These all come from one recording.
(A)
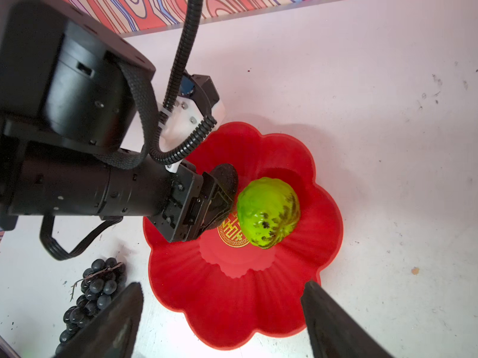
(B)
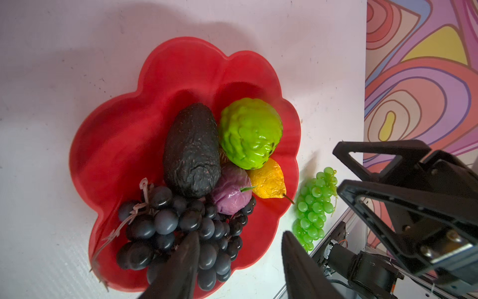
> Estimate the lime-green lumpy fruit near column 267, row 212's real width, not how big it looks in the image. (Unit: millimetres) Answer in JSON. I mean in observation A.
{"result_mm": 73}
